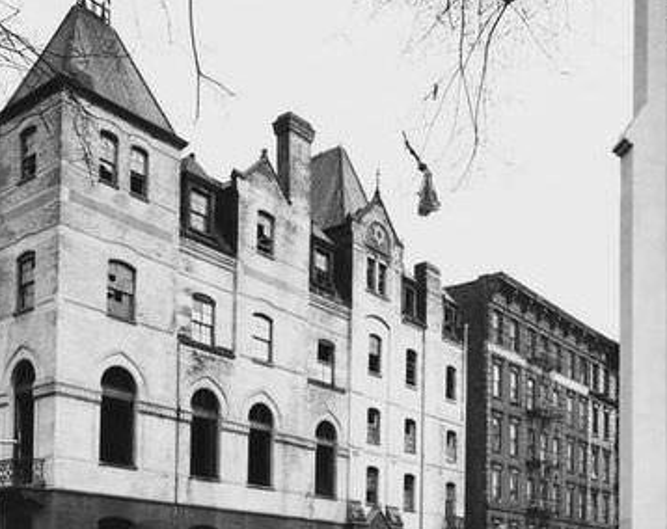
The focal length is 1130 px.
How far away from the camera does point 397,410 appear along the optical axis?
174 ft

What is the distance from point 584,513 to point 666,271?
56.9 metres

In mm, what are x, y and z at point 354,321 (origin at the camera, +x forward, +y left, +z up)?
(50189, -947, -2525)

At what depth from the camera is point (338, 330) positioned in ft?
162

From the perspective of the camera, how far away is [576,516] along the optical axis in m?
74.1

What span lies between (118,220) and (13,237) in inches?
142

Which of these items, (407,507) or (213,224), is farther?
(407,507)

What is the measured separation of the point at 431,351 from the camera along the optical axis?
56.0 metres

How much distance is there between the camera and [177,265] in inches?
1627

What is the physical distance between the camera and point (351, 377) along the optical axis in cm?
4953

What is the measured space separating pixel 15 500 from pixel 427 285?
2627 cm

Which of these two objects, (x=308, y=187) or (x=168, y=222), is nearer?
(x=168, y=222)

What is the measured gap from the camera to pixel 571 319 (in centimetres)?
7513

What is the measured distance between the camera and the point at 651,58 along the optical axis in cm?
2255

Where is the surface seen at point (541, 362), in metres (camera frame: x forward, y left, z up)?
(69.85, -12.79, -6.03)

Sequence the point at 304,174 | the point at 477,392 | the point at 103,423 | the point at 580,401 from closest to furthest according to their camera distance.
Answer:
the point at 103,423 < the point at 304,174 < the point at 477,392 < the point at 580,401

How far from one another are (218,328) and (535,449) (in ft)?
104

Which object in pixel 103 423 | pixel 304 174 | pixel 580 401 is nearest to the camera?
pixel 103 423

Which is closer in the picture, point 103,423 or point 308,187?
point 103,423

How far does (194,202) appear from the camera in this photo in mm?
43490

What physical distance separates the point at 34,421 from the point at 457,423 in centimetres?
2705

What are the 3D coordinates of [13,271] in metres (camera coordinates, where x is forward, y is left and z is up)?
(38.40, 10.89, -0.22)

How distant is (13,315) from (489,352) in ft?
106
